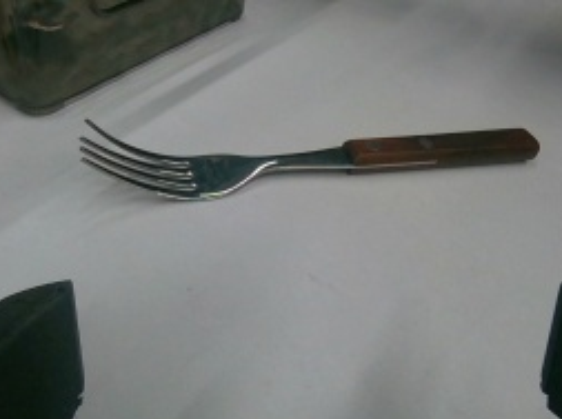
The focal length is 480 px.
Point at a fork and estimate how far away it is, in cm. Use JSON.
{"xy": [296, 162], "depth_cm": 19.7}
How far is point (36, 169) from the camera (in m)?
0.18
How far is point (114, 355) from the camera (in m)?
0.14
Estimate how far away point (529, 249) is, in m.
0.19
